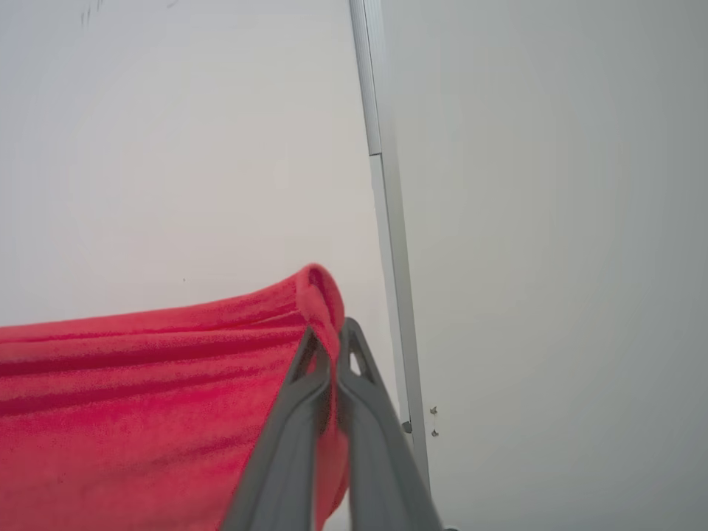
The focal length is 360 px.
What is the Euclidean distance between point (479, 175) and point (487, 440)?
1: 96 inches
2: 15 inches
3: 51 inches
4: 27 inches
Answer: 2: 15 inches
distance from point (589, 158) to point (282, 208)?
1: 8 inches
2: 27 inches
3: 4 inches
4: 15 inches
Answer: 4: 15 inches
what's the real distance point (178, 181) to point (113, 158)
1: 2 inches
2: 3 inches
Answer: 2: 3 inches
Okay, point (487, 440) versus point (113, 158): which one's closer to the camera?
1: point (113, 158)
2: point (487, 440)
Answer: 1: point (113, 158)
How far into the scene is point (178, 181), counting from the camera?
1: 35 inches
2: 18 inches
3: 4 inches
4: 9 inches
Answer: 2: 18 inches
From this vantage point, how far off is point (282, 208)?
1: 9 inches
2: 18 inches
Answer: 2: 18 inches
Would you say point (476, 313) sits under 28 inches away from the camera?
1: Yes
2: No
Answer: 1: Yes
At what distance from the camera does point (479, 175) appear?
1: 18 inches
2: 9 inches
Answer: 1: 18 inches
